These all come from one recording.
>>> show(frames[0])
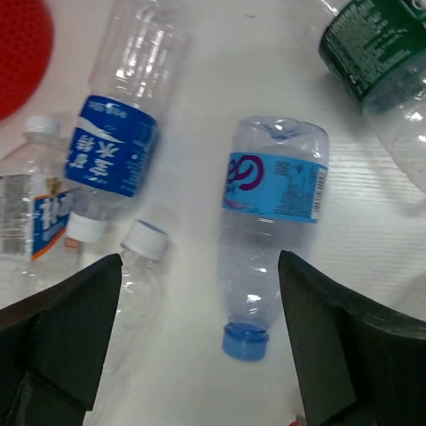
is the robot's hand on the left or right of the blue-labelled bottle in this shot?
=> Right
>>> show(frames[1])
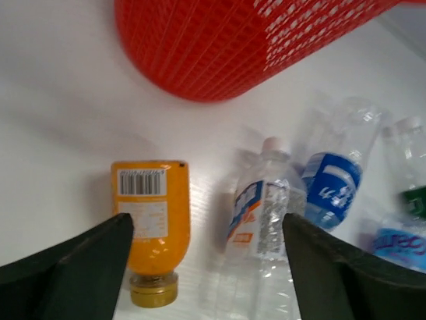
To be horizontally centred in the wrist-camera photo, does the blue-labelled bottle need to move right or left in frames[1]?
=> Left
